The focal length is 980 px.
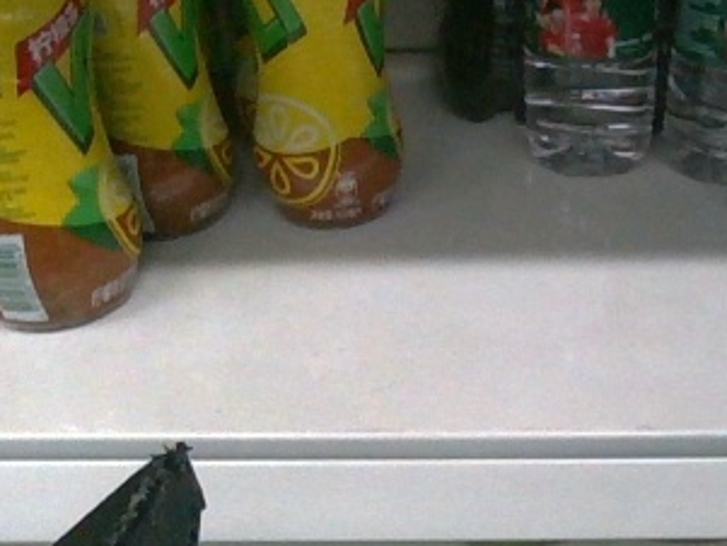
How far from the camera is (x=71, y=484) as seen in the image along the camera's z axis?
327mm

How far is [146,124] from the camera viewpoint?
0.413 meters

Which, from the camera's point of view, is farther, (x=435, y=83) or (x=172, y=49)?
(x=435, y=83)

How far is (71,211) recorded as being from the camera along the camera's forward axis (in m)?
0.362

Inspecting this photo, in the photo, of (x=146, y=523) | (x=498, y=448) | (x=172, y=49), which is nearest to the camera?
(x=146, y=523)

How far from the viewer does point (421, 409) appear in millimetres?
328

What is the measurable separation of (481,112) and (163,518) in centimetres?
46.5

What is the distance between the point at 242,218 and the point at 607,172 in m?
0.177

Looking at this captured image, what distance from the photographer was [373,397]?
0.337 metres

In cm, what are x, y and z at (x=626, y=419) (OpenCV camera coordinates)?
(8.7, 4.9, 31.4)

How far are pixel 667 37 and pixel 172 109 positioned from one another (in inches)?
9.11

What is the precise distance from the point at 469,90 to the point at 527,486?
0.280m

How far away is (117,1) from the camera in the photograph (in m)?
0.385

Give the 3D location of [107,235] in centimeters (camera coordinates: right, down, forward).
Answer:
(-9.3, -1.4, 37.5)

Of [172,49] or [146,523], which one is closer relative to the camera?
[146,523]

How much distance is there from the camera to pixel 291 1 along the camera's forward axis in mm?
383

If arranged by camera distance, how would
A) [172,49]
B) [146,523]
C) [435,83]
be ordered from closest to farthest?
[146,523] < [172,49] < [435,83]

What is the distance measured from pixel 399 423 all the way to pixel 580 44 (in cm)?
21.0

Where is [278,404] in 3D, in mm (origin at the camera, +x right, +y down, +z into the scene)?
(-28, 45, 337)

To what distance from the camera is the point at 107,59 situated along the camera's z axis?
0.398 m

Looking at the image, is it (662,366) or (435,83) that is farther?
(435,83)

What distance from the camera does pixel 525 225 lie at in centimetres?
43.3

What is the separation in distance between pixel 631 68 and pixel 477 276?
0.131 metres
